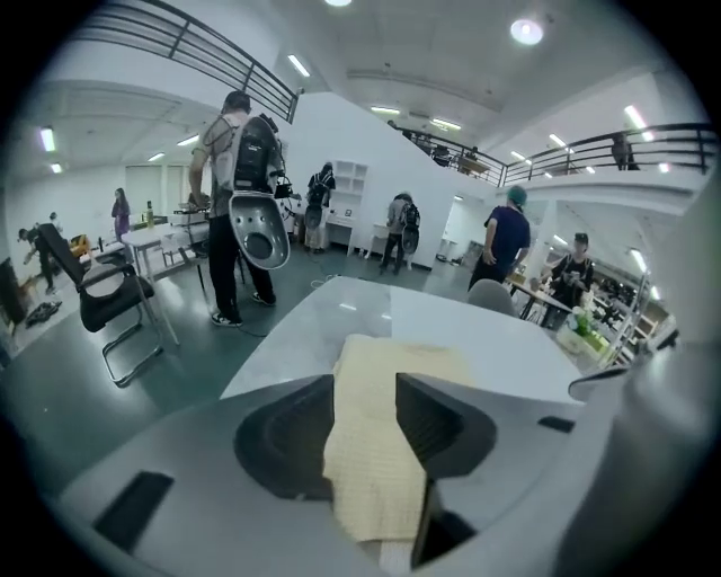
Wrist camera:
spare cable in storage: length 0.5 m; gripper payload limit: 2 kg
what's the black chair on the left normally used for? It's for someone to sit on.
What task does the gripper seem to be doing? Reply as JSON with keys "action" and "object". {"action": "holding or handling on a table", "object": "pale yellow cloth"}
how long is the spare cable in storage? 0.5 m
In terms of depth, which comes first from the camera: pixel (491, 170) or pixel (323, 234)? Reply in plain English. Pixel (323, 234) is closer.
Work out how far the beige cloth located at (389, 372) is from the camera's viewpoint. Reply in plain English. About 0.26 m.
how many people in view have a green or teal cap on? Just one.
